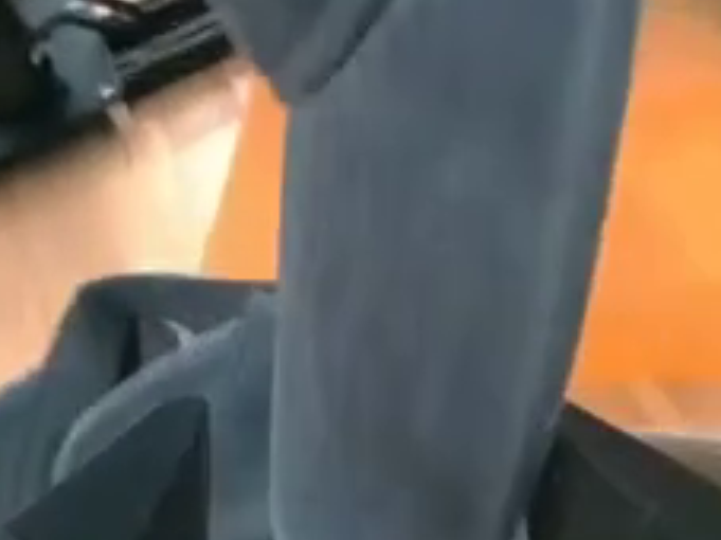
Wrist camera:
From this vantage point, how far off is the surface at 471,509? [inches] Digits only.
4.3

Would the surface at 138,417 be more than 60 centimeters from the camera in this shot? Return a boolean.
false

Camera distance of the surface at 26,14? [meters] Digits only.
0.608

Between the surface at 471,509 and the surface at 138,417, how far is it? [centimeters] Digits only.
27.5

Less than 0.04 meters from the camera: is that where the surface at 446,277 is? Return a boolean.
false

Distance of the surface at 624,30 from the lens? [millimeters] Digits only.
88

